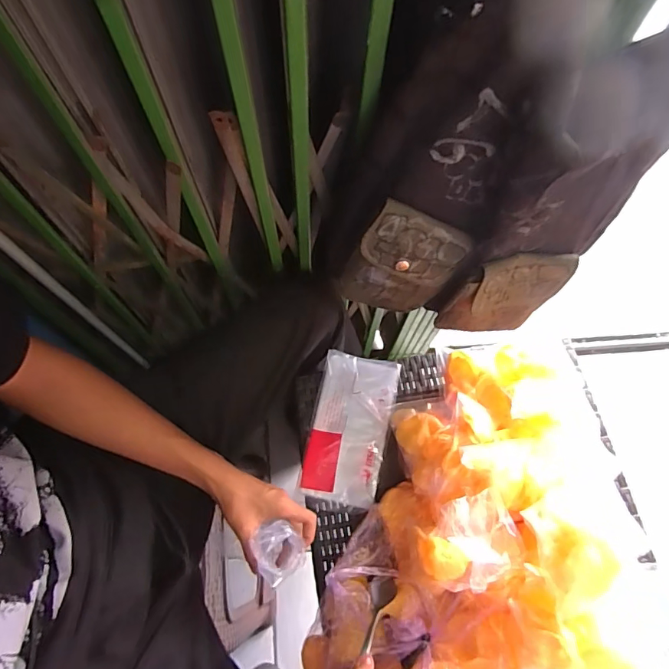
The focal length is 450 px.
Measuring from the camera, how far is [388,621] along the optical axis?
50.7 centimetres

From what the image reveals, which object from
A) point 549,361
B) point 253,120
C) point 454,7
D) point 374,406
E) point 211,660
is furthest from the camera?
point 549,361

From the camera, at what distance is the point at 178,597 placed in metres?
0.477

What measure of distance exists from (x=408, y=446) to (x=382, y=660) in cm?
24.3

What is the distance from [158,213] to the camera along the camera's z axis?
52.4cm

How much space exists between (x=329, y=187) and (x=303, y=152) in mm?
80

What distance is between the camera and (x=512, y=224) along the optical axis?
0.417 meters

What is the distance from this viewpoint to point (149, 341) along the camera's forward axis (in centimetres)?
84.4

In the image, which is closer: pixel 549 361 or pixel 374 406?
pixel 374 406

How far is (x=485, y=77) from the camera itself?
0.342 meters

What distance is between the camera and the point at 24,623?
0.322 metres

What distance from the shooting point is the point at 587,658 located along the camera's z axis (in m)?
0.428

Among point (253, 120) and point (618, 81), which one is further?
point (253, 120)

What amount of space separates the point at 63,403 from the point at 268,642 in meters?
0.790

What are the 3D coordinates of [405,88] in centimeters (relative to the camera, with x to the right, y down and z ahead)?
(5.7, -20.0, 37.1)

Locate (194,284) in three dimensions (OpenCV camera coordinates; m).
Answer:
(-0.226, -0.079, 0.717)

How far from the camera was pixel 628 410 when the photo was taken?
43.41 inches

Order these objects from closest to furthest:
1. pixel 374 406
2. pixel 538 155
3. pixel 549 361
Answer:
1. pixel 538 155
2. pixel 374 406
3. pixel 549 361

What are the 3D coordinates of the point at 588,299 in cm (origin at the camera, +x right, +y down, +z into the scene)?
(67.3, -9.3, 121.4)

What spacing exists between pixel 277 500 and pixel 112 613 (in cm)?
19.1

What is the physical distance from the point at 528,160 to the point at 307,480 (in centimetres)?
45.7

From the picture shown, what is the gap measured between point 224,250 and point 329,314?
17.1cm

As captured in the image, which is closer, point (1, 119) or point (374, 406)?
point (1, 119)
